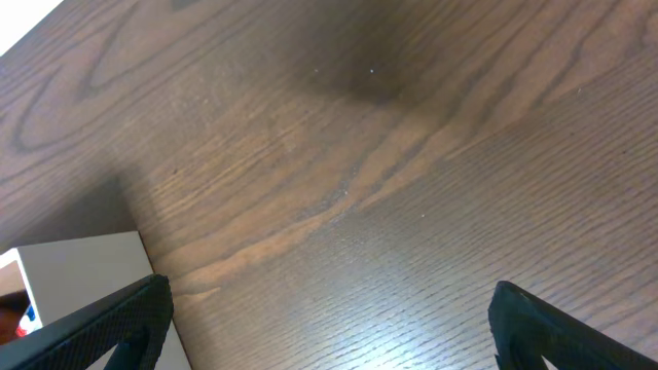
Where's the white box at column 71, row 283 relative to the claw, left or right? -> Left
Along the gripper's forward direction, how far do the fingertips have left to the white box at column 71, row 283? -> 11.1 centimeters
